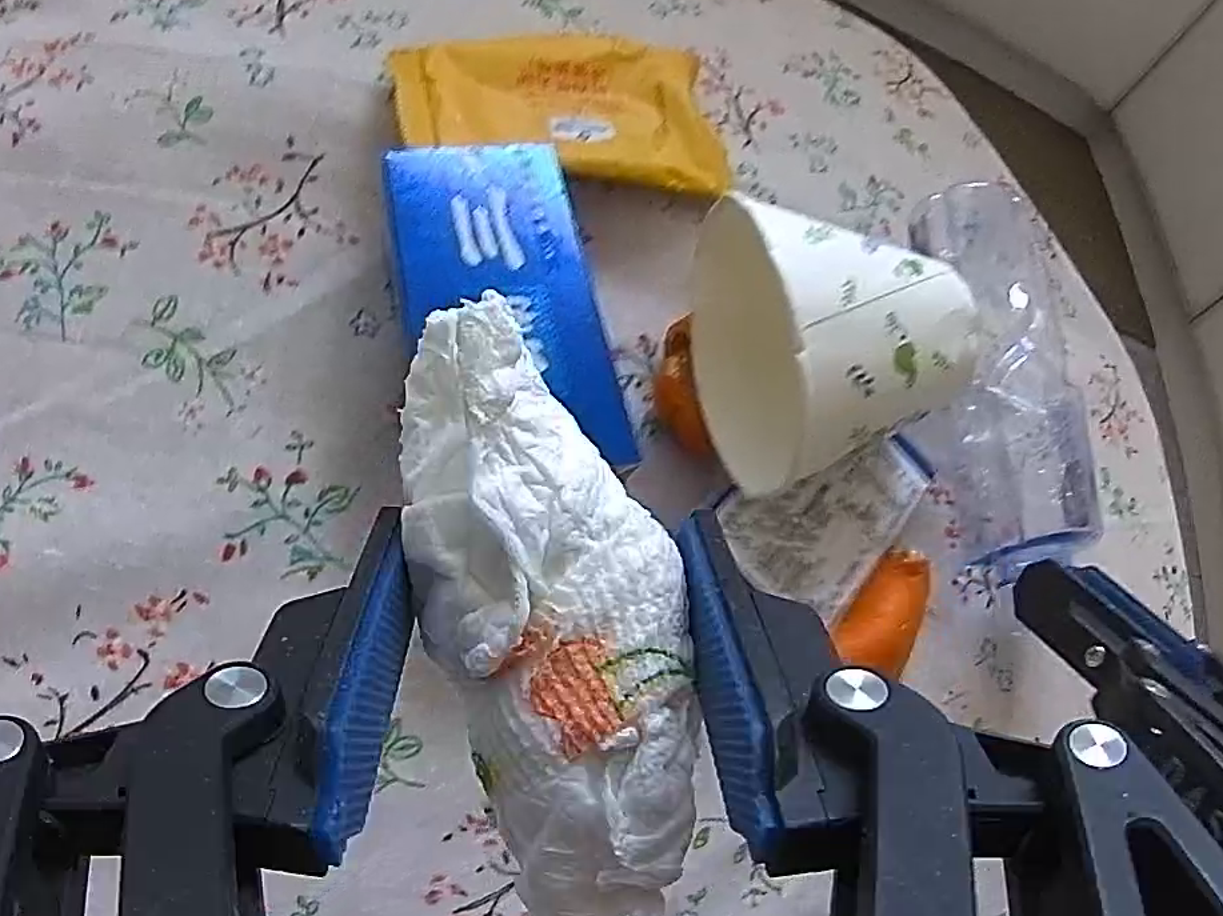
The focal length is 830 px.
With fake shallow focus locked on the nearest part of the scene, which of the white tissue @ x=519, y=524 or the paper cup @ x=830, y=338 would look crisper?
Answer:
The white tissue
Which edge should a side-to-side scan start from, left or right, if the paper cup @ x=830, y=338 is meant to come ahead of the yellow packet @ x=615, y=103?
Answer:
Right
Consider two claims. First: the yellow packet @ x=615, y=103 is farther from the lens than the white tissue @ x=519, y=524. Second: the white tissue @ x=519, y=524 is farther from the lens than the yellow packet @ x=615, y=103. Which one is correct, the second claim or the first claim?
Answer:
The first claim
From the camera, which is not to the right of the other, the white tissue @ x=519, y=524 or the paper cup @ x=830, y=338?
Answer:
The white tissue
